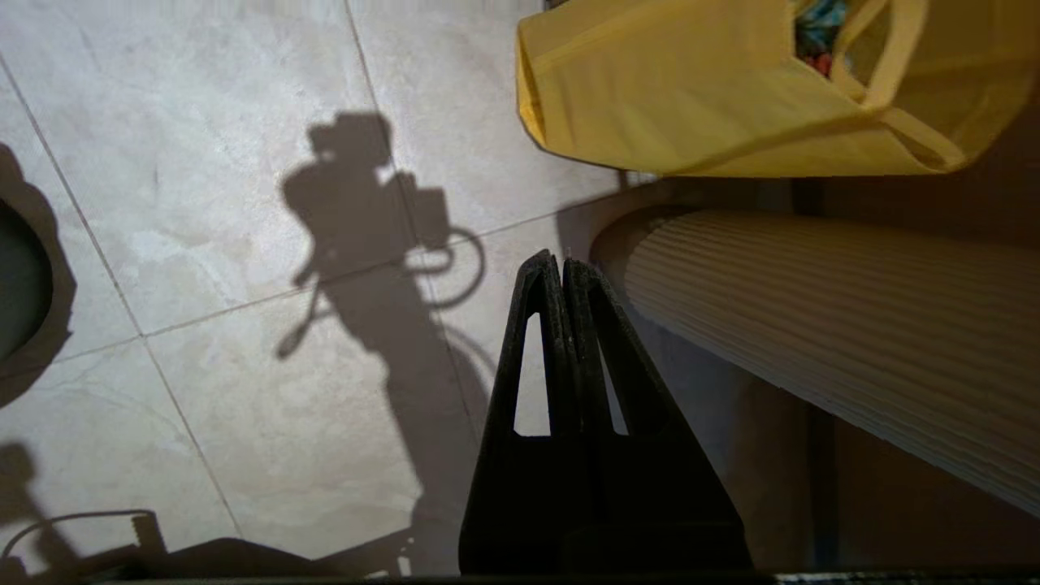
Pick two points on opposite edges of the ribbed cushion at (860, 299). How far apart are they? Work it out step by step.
True span ≈ 14.8 cm
Edges: (809, 401), (896, 229)
Span in the image = √((896 - 809)² + (401 - 229)²) = 193 px
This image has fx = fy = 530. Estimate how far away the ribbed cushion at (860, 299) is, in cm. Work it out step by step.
Depth = focal length × true span / span in the image = 530 × 14.8 / 193 = 40.6 cm
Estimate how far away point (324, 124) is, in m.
0.55
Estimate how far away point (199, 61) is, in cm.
50.0
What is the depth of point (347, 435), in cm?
64.2
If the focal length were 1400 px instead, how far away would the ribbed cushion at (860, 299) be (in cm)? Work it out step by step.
Depth = focal length × true span / span in the image = 1400 × 14.8 / 193 = 107.4 cm
